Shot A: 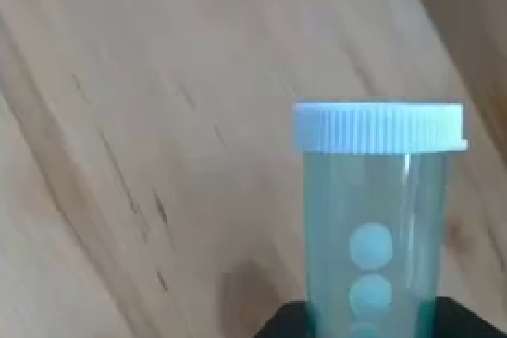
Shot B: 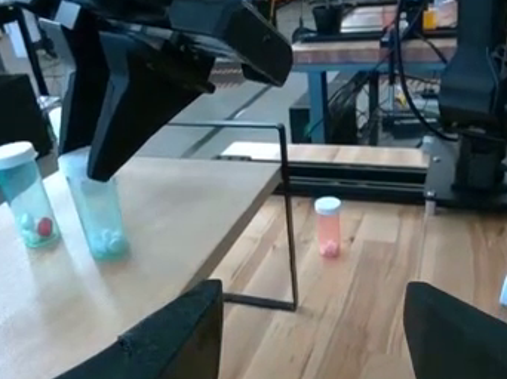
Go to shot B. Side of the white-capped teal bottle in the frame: left.
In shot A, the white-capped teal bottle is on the right.
